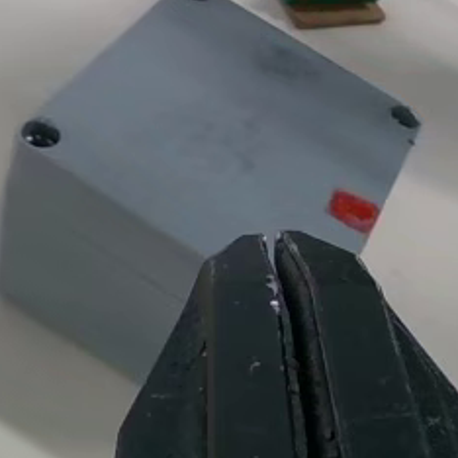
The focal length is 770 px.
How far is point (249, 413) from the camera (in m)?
0.062
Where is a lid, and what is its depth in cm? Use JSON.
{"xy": [229, 100], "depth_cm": 16.9}
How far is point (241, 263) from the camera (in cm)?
8.1
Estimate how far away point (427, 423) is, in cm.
6.4
